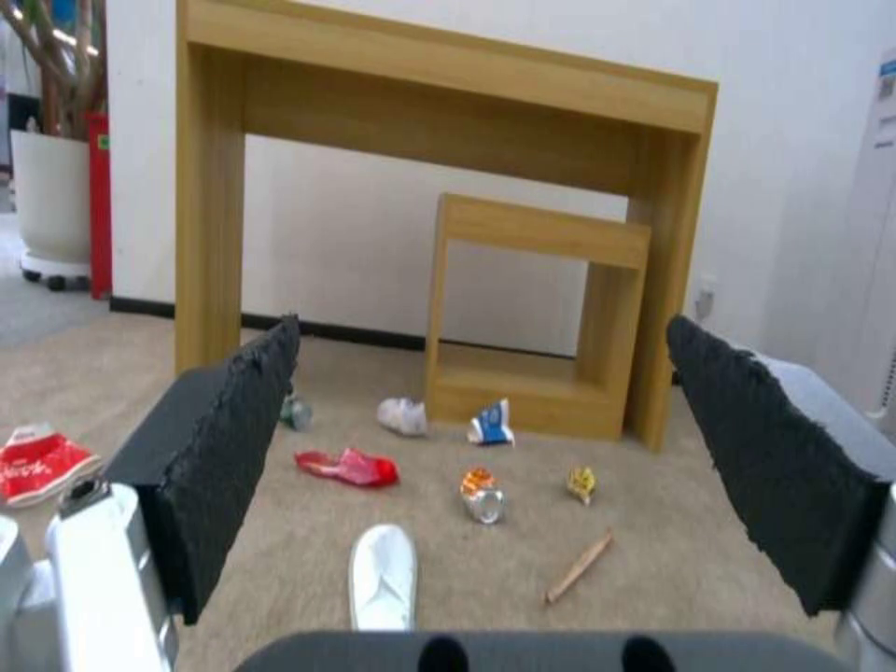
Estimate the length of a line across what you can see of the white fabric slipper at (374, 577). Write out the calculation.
Actual size ≈ 10.2 cm
Edge pixels: (348, 577), (415, 577)
Size in the image = 415 - 348 = 67 px
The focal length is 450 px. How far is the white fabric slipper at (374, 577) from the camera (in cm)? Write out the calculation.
Depth = focal length · actual size / size in the image = 450 · 10.2 / 67 = 68.5 cm
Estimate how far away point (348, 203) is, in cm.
176.1
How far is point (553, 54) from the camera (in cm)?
112.6
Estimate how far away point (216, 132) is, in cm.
122.8
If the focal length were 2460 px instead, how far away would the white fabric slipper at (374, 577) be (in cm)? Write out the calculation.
Depth = focal length · actual size / size in the image = 2460 · 10.2 / 67 = 374.5 cm
